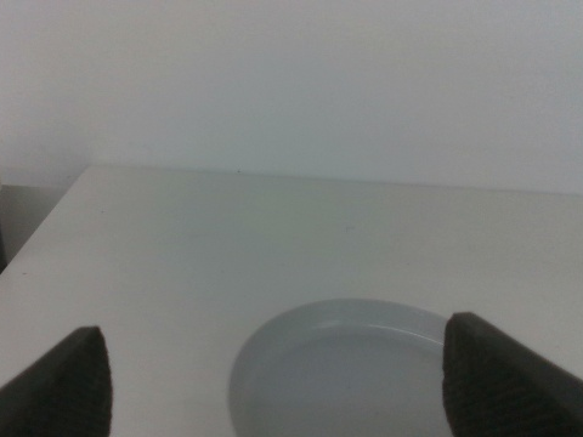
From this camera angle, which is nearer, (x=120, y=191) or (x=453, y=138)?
(x=120, y=191)

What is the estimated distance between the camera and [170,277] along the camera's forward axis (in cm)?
43.8

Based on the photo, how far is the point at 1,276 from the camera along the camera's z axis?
0.421m

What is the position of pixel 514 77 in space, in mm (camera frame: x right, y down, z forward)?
(232, -148, 591)

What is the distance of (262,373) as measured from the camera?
1.149 feet

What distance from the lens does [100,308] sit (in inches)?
15.52

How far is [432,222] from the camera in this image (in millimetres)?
567

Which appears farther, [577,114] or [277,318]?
[577,114]

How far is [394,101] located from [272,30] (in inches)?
5.90

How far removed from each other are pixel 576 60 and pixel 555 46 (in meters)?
0.028

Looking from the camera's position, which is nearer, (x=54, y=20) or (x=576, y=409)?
(x=576, y=409)

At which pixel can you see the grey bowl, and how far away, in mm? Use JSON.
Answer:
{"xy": [347, 372], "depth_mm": 359}

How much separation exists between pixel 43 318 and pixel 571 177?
0.574m

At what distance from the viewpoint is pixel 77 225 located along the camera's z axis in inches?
19.87

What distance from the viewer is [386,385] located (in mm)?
351

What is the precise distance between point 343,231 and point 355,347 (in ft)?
0.562

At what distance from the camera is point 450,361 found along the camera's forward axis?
0.381 feet

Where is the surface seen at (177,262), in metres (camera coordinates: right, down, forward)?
(-0.095, 0.037, 0.457)
